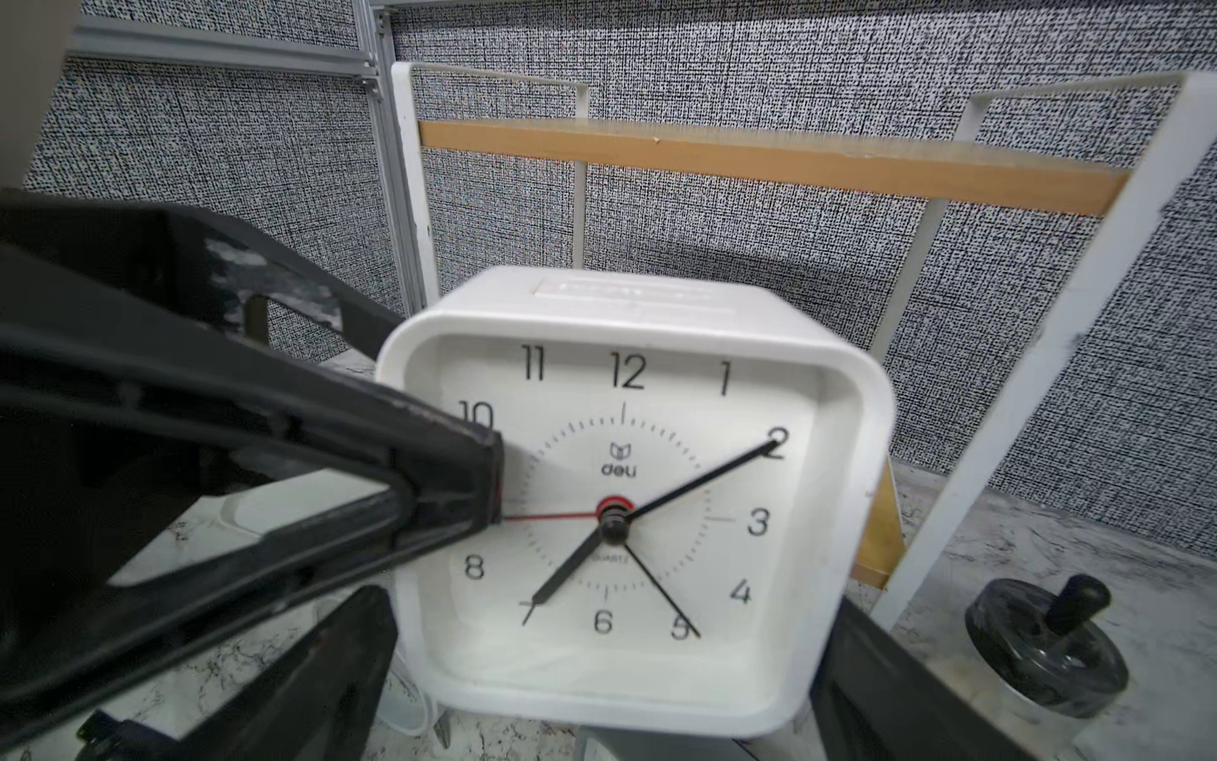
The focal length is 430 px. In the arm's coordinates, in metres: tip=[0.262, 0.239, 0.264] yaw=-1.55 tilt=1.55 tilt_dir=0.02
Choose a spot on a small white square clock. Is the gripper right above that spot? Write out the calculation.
Small white square clock: at (627, 500)
Going straight down, the gripper lands at: (596, 612)
Offset right in the picture ~ 0.005 m
Offset up in the picture ~ 0.002 m
Picture right, in the arm's axes = (cos(yaw), sin(yaw)) = (cos(-1.55), sin(-1.55)) = (0.021, -1.000)
Picture up, in the arm's axes = (-sin(yaw), cos(yaw)) = (1.000, 0.021)
Move = offset right * picture right + offset up * picture up = 0.005 * (0.021, -1.000) + 0.002 * (1.000, 0.021) = (0.002, -0.005) m
New position = tip + move = (0.262, 0.239) + (0.002, -0.005) = (0.264, 0.234) m
Distance to move = sqrt(0.002**2 + (-0.005)**2) = 0.005 m
Lined up (within 0.02 m)? 0.005 < 0.02, so yes
